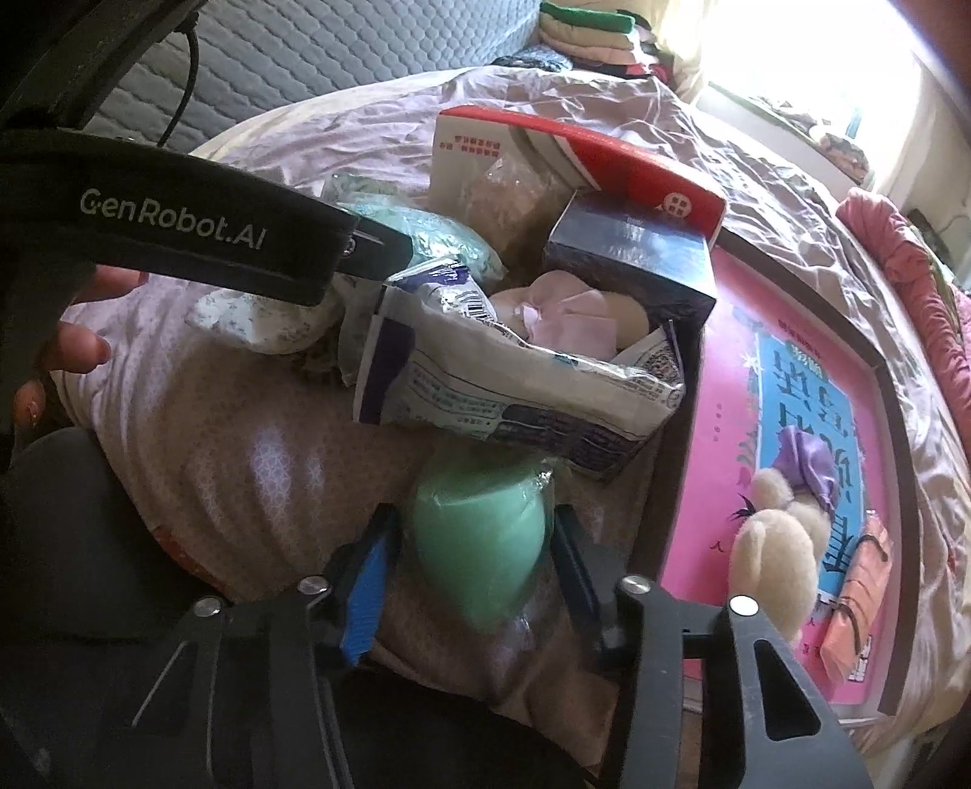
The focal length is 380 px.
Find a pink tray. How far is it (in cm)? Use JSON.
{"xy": [716, 425], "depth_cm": 15.7}
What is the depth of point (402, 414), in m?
0.112
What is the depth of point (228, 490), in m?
0.123
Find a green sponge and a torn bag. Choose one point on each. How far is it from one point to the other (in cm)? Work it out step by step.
Green sponge: at (480, 547), depth: about 9.5 cm
Torn bag: at (516, 395), depth: about 10.4 cm
Offset across the image: about 4.2 cm
Depth offset = 10.4 - 9.5 = 0.9 cm
Distance = sqrt(offset across the image^2 + depth offset^2) = sqrt(4.2^2 + 0.9^2) = 4.3 cm
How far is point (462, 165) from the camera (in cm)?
18.7
